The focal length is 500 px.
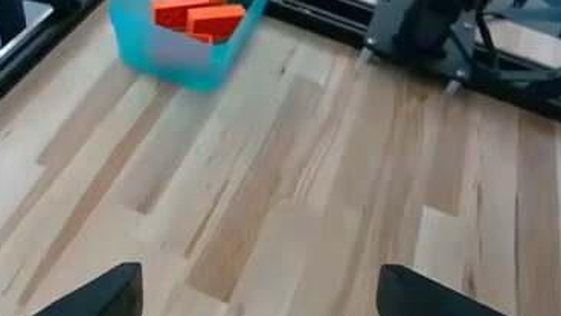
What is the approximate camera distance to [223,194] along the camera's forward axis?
433 mm

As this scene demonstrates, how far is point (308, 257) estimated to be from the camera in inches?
16.20

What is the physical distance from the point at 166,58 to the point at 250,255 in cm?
22.4

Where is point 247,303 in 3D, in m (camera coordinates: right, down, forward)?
(-0.026, 0.111, 0.371)

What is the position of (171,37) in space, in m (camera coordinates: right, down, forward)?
(-0.106, -0.116, 0.480)

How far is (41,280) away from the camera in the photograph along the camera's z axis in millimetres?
343

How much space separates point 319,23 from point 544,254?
350 millimetres

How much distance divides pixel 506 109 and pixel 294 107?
25.8 cm

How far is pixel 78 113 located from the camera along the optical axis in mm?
456

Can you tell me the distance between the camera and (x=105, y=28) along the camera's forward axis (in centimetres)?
54.5

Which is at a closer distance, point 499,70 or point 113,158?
point 113,158

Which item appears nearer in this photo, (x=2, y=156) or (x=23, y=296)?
(x=23, y=296)

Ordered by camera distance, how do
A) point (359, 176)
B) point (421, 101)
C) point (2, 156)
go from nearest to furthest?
point (2, 156) < point (359, 176) < point (421, 101)

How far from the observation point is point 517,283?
444 mm

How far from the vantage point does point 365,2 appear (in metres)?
0.655

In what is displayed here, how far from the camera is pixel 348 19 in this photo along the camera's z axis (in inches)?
24.94

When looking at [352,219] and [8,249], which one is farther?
[352,219]

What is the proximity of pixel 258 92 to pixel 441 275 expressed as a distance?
0.255 meters

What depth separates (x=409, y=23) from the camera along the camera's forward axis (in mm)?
605

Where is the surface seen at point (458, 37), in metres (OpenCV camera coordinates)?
(0.197, -0.134, 0.596)

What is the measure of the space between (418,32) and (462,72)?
0.222 ft

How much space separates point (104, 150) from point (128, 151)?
0.022 meters

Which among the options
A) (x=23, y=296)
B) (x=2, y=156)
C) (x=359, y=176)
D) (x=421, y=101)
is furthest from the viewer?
(x=421, y=101)
